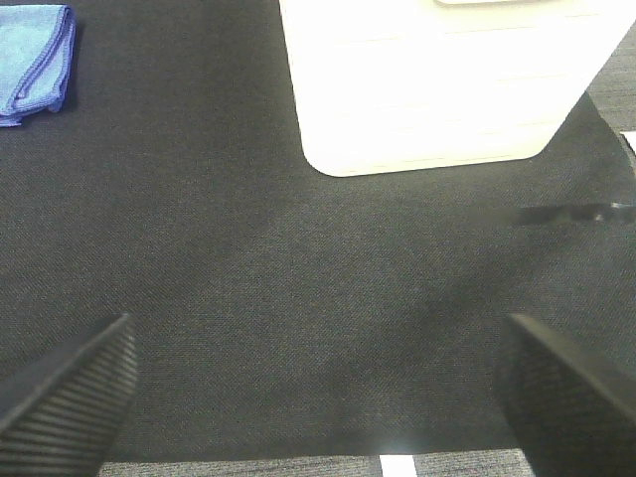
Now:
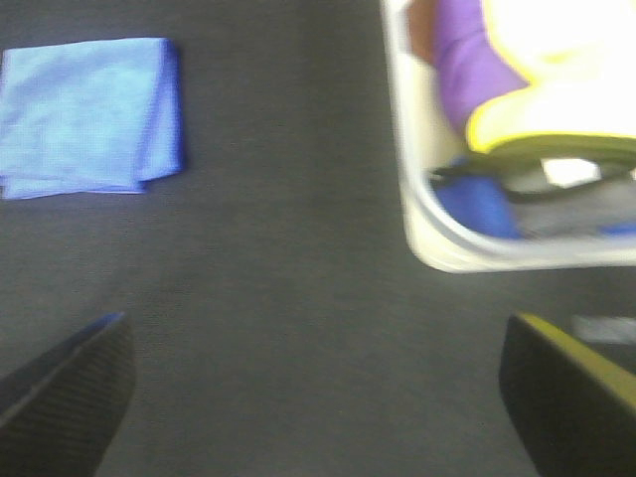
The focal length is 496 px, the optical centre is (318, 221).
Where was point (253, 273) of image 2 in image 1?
[132, 189]
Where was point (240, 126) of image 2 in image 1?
[134, 76]
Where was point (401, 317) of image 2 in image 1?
[292, 218]
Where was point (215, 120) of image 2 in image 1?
[108, 71]
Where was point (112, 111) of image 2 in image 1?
[1, 57]
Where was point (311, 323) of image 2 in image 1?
[193, 229]
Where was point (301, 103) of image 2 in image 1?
[197, 60]
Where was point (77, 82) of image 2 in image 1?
out of view
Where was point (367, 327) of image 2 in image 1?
[255, 229]
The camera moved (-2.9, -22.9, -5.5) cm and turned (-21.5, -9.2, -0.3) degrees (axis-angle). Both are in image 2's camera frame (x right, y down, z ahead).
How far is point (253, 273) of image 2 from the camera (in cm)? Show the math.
Same point in image 1: (132, 189)
Lens distortion: small
Corrected for the turn = (132, 189) rotated by (21.5, 9.2, 0.3) degrees = (206, -7)
Parallax in y = -7 - 273 = -280 px
Pixels from centre = -7 - 221 = -228 px
Depth = (focal length * move down - pixels from centre * move ahead) / parallax = (496 * (-22.9) - (-228) * (-5.5)) / (-280) = (-11358.4 - 1254) / (-280) = -12612.4 / (-280) = 45.0 cm
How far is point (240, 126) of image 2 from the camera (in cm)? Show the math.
Same point in image 1: (134, 76)
Lens distortion: small
Corrected for the turn = (134, 76) rotated by (21.5, 9.2, 0.3) degrees = (194, -150)
Parallax in y = -150 - 126 = -276 px
Pixels from centre = -150 - 221 = -371 px
Depth = (focal length * move down - pixels from centre * move ahead) / parallax = (496 * (-22.9) - (-371) * (-5.5)) / (-276) = (-11358.4 - 2040.5) / (-276) = -13398.9 / (-276) = 48.5 cm
